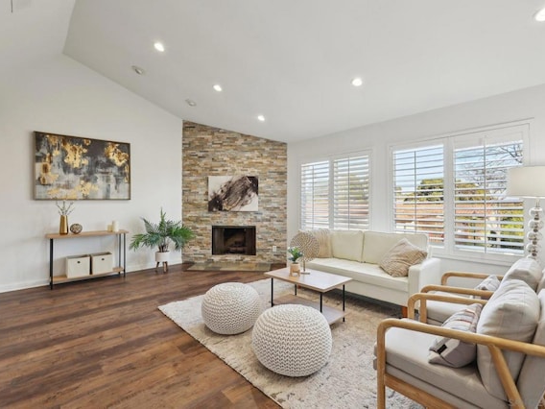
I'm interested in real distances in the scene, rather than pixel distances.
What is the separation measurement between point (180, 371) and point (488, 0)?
380 cm

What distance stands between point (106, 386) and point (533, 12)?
4359 millimetres

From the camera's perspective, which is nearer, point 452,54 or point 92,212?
point 452,54

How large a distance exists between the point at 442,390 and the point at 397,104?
11.3 feet

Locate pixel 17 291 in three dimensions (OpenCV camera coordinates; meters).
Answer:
(-3.74, 1.28, 3.92)

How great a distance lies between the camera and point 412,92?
3.39m

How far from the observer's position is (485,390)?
123 cm

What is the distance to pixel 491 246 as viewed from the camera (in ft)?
10.5

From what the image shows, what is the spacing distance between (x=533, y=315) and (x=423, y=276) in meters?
1.84

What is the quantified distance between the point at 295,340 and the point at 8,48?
15.8ft

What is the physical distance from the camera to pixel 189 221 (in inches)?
229

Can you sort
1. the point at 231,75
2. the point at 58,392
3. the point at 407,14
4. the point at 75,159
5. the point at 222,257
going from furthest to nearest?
the point at 222,257 > the point at 75,159 > the point at 231,75 > the point at 407,14 > the point at 58,392

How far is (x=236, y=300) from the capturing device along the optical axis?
2.61 m

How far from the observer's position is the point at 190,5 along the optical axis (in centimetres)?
284

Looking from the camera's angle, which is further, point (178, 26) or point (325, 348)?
point (178, 26)

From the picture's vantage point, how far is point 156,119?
5411mm

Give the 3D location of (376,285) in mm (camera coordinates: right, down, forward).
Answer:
(1268, 986, 3230)

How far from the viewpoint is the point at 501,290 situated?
5.09 ft

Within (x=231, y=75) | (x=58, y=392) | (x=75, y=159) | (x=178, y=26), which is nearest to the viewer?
(x=58, y=392)

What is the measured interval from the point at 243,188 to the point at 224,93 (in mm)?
2121

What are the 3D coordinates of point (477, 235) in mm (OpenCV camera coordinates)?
(2555, 388, 3305)

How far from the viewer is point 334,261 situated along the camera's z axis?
3926 millimetres
